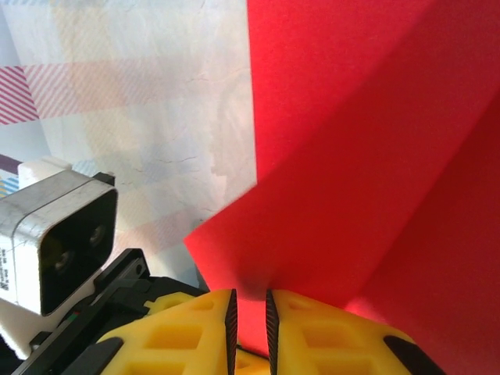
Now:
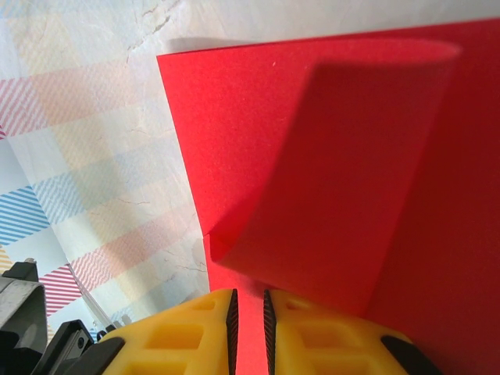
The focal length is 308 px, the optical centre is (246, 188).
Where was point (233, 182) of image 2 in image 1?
[305, 111]
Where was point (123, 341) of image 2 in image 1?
on the gripper
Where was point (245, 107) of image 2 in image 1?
[333, 25]
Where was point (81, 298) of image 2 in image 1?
hidden
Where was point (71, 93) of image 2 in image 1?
[128, 53]
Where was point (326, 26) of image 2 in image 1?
out of view
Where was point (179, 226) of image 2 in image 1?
[226, 178]
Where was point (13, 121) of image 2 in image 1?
[52, 98]
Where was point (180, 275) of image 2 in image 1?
hidden
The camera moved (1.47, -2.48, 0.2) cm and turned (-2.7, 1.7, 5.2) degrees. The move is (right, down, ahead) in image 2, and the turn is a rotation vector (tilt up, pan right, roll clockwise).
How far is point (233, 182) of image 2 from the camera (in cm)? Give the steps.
In image 1: (305, 111)
Lens distortion: small
Without the rotation = (305, 111) rotated by (2.7, -1.7, -5.2) degrees = (288, 91)
Parallax in y = 91 - 182 = -91 px
Pixels from centre = 91 - 188 = -97 px
Depth = (focal length * move down - pixels from centre * move ahead) / parallax = (308 * (-2.48) - (-97) * 0.2) / (-91) = (-763.84 - (-19.4)) / (-91) = -744.44 / (-91) = 8.2 cm
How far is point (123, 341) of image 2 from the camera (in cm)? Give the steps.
In image 1: it moves with the camera, so can't triangulate
Depth by eye ≈ 6.1 cm
